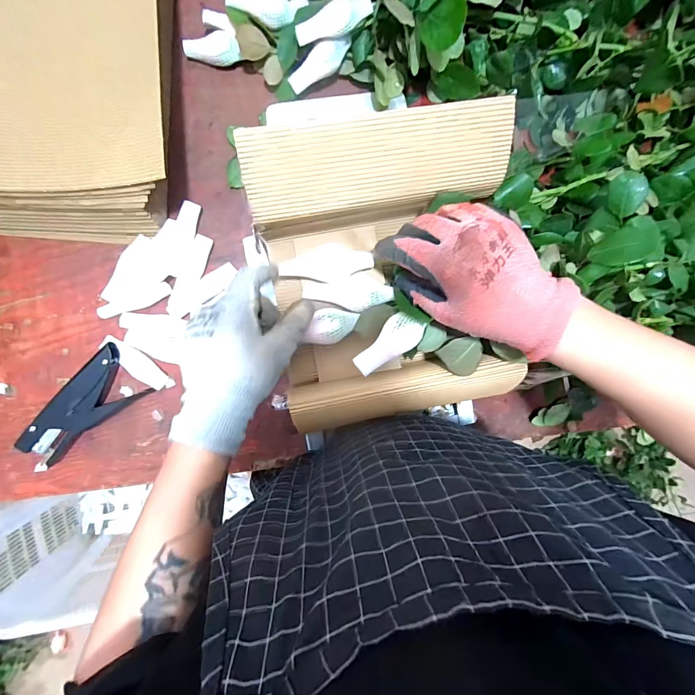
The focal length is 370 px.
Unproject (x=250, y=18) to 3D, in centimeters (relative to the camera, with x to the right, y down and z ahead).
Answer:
(-11.1, -37.5, 42.0)

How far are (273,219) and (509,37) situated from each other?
0.397m

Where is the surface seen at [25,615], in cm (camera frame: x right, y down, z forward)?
(-87.4, 72.8, 99.8)

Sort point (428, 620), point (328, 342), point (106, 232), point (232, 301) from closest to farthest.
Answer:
point (428, 620)
point (232, 301)
point (328, 342)
point (106, 232)

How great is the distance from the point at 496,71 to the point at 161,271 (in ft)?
1.536

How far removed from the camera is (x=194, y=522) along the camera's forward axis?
0.263 m

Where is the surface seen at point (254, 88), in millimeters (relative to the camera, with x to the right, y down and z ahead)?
(-117, -324, 462)

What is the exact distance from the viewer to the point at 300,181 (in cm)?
30.2

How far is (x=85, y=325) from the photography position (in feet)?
1.464

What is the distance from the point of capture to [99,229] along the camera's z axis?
1.379 ft

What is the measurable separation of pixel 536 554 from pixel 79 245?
53.6cm

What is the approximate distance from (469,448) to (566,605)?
129 millimetres

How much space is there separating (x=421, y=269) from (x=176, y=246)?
31.7cm

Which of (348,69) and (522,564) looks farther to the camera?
(348,69)

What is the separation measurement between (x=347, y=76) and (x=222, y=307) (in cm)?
37.2

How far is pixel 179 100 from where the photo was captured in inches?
17.84

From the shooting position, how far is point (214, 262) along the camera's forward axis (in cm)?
45.9

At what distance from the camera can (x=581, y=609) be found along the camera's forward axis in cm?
14.4

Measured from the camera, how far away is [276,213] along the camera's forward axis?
30.2 centimetres

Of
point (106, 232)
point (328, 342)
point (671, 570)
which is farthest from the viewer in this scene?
point (106, 232)

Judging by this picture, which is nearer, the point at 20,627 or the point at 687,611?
the point at 687,611

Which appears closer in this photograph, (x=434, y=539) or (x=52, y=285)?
(x=434, y=539)

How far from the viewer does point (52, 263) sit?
1.448 feet
